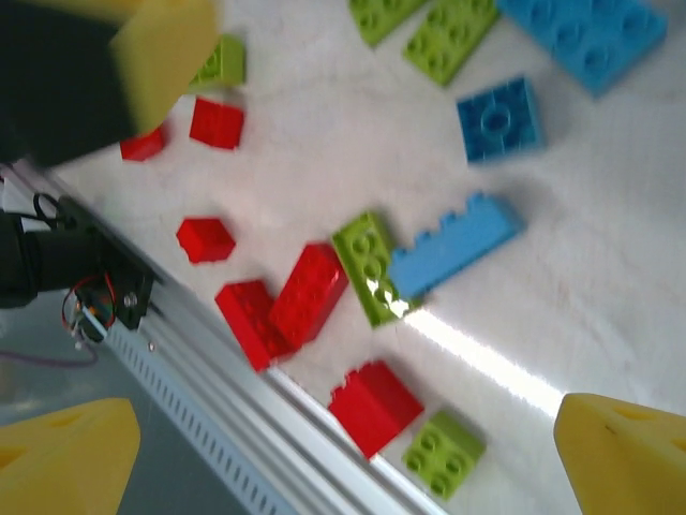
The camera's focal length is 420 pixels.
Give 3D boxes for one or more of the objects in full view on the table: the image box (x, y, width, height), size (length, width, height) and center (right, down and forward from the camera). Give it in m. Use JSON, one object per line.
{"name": "green toy brick", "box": [403, 411, 83, 89], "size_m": [0.032, 0.030, 0.023], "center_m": [0.055, 0.105, 0.227]}
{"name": "red toy brick", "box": [329, 360, 94, 99], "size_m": [0.040, 0.032, 0.032], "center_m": [0.020, 0.085, 0.245]}
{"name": "red toy brick", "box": [269, 242, 79, 107], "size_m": [0.066, 0.034, 0.020], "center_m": [-0.018, 0.023, 0.274]}
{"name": "red toy brick", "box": [215, 280, 79, 91], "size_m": [0.062, 0.025, 0.032], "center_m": [-0.056, 0.045, 0.295]}

